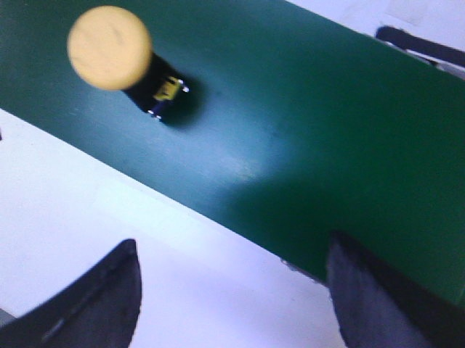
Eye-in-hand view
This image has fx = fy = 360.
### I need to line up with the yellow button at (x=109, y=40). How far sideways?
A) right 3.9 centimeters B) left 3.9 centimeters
B

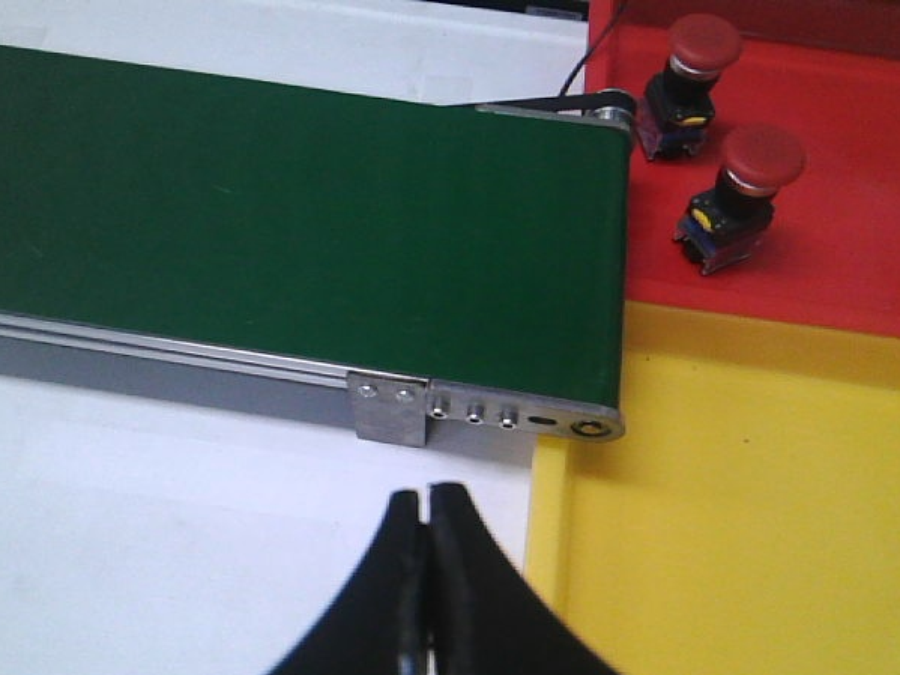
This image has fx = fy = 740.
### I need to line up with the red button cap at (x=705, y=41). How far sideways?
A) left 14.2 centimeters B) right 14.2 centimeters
B

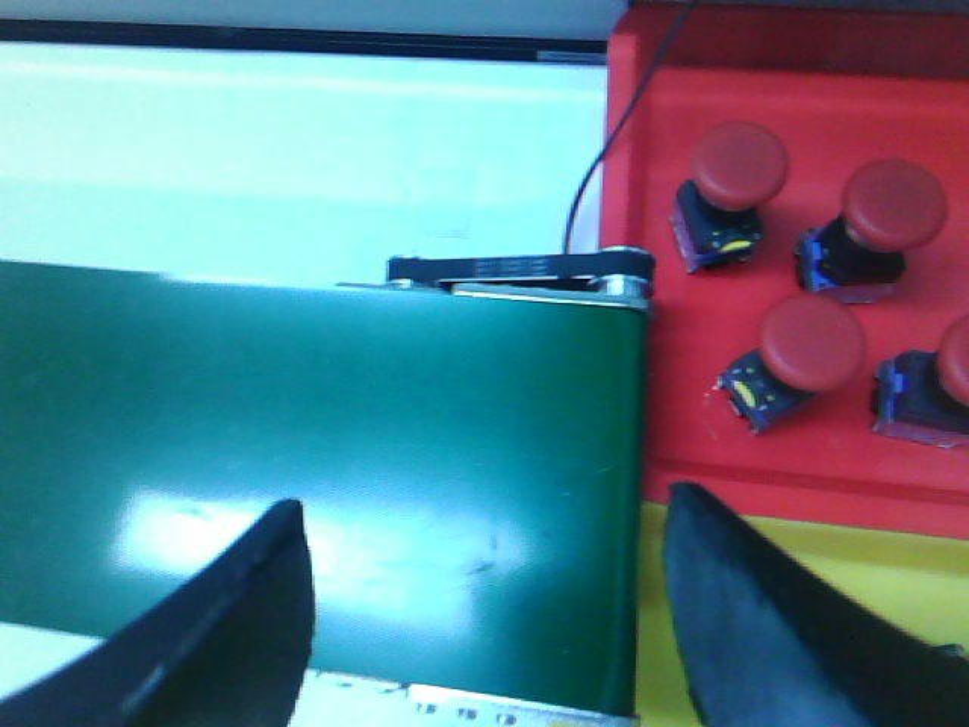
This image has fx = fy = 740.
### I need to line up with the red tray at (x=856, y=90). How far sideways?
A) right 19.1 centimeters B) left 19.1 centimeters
A

